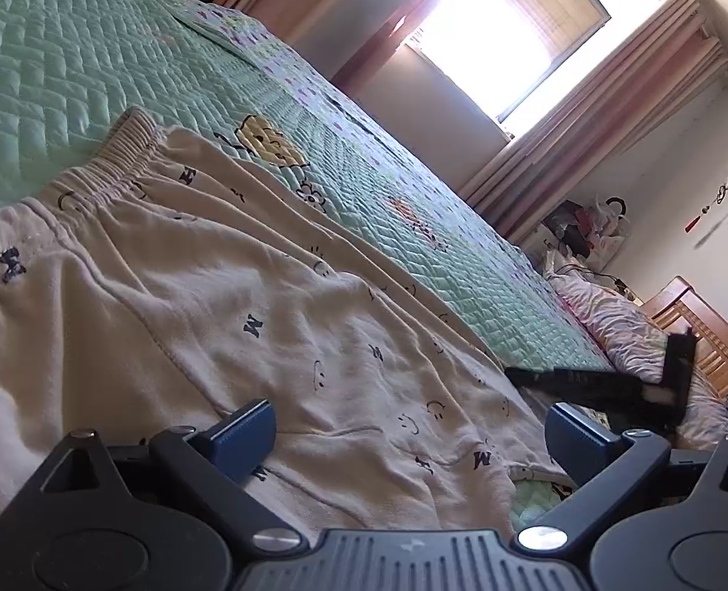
<question>For this image, determine the depth of the elastic waistband at (118,152). No need to be exact. Reply in plain English.</question>
<answer>Measured from the camera, the elastic waistband at (118,152) is 18cm away.</answer>
<question>does point (578,229) sit further than 400cm away from the lens
Yes or no?</question>
<answer>No.</answer>
<question>Point (397,291) nearer to the lens than point (613,154)? Yes or no?</question>
<answer>Yes.</answer>
<question>Give me the range from the camera to point (597,340). No need to be exact. Reply in plain English.</question>
<answer>From the viewpoint of this photo, point (597,340) is 147cm away.</answer>
<question>What distance separates point (338,500) from the camera? No need to be exact. Reply in plain English.</question>
<answer>The camera's distance to point (338,500) comes out to 14cm.</answer>
<question>I'm checking: point (68,307) further than 7cm from the camera? Yes or no?</question>
<answer>Yes.</answer>
<question>How much distance separates the camera from point (719,13)? No need to be exact. Reply in plain English.</question>
<answer>Looking through the camera, point (719,13) is about 171cm away.</answer>
